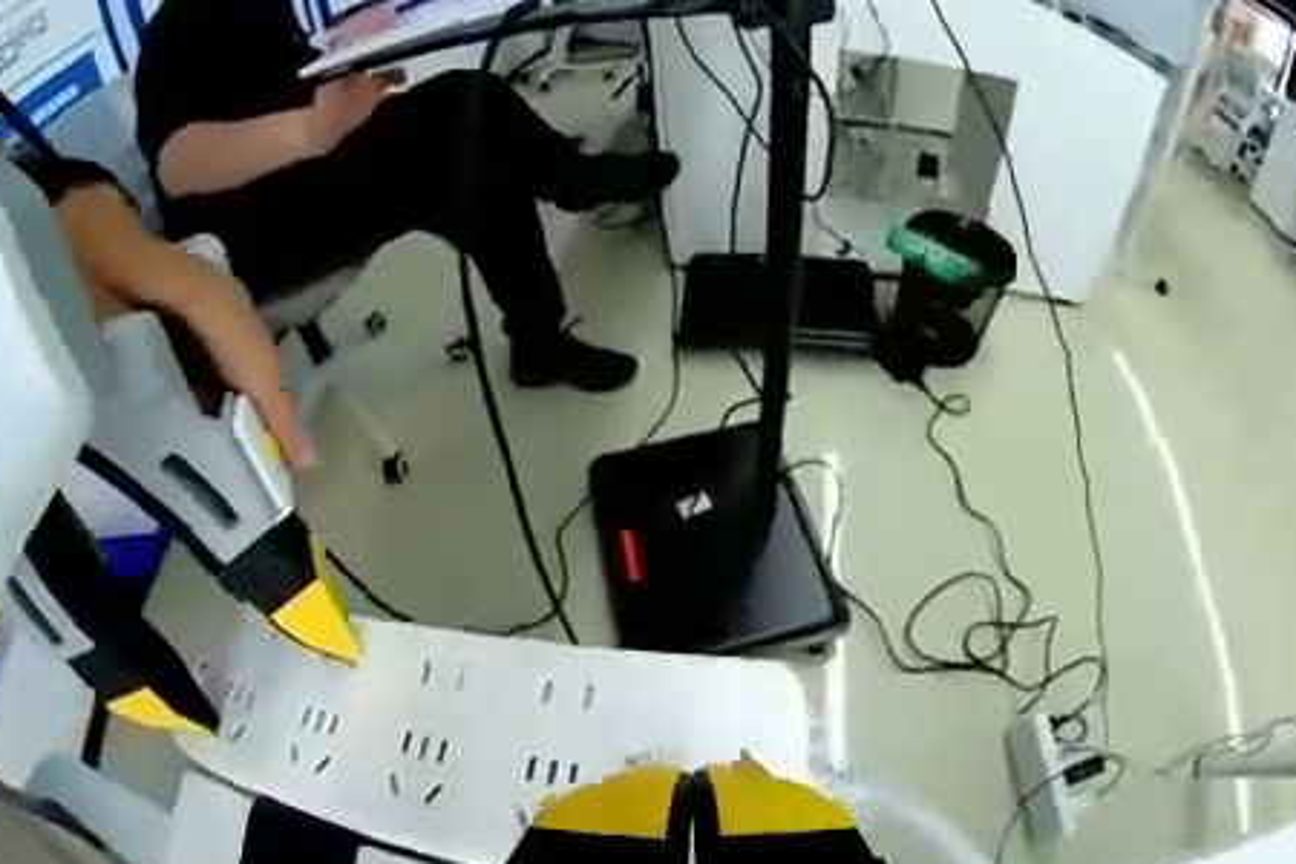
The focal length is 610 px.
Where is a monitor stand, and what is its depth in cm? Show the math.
Location: (715, 568)
Endpoints: (606, 572), (813, 530)
Size in pixels = √((813 − 606)² + (572 − 530)²) = 211 px
Actual size ≈ 34.9 cm
Distance from the camera = focal length × actual size / size in pixels = 610 × 34.9 / 211 = 100.9 cm
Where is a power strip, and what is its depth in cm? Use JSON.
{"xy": [1055, 773], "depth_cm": 73.2}
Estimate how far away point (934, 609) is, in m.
0.988
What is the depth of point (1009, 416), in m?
1.226
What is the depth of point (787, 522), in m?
1.018
